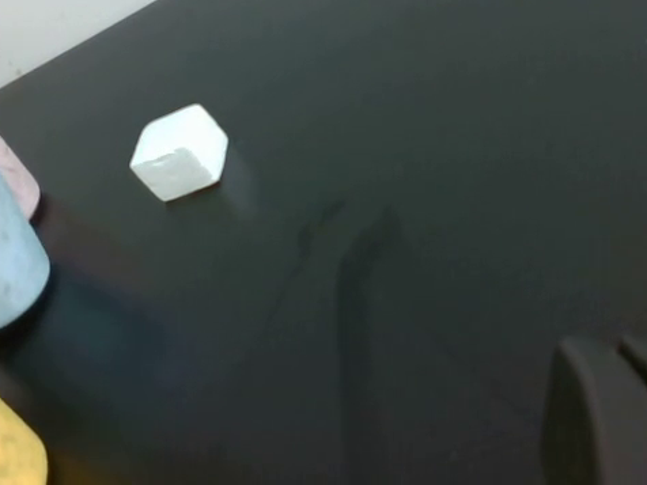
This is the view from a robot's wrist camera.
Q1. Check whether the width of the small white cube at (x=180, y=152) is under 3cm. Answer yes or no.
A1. no

